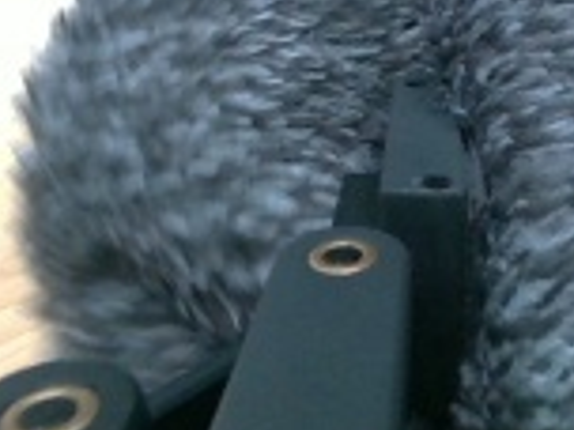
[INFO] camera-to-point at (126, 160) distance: 113 mm.
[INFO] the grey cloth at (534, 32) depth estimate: 91 mm.
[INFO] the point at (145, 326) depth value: 111 mm.
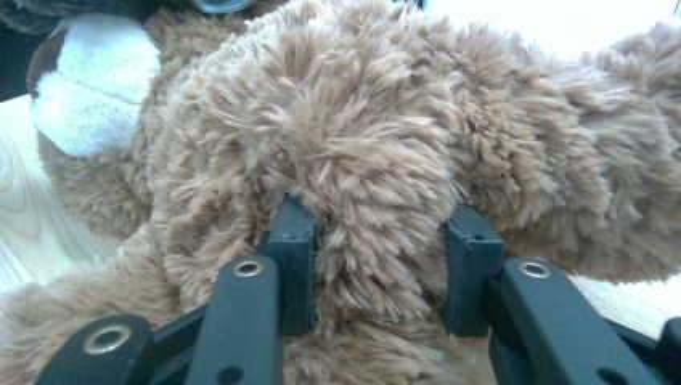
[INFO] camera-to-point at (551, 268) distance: 68 mm.
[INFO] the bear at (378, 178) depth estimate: 78 mm.
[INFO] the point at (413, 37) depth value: 87 mm.
